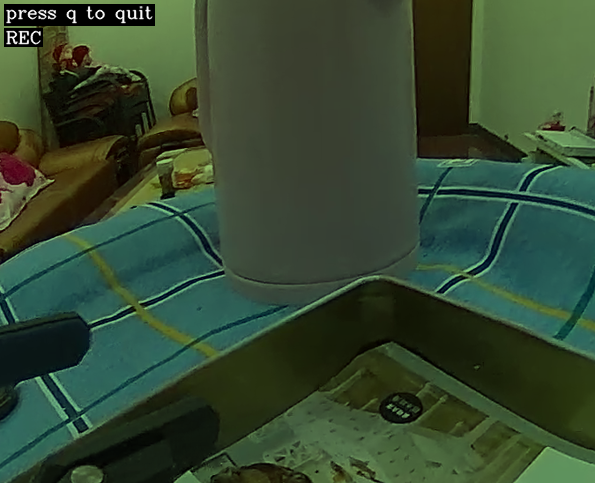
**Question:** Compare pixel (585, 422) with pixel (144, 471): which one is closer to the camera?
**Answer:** Pixel (144, 471).

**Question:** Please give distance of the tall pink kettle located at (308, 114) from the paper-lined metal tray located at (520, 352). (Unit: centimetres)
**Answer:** About 17.4 cm.

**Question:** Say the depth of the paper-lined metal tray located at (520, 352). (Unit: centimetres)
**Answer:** About 19.1 cm.

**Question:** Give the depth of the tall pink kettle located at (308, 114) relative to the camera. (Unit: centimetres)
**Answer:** About 29.7 cm.

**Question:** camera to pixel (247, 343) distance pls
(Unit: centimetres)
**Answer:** About 20.7 cm.

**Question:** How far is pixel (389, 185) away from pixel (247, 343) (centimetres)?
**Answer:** About 15.8 cm.

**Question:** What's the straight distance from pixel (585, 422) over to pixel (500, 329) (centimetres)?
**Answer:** About 5.0 cm.

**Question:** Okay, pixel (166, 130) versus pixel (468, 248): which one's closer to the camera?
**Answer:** Pixel (468, 248).

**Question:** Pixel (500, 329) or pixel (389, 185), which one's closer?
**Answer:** Pixel (500, 329).

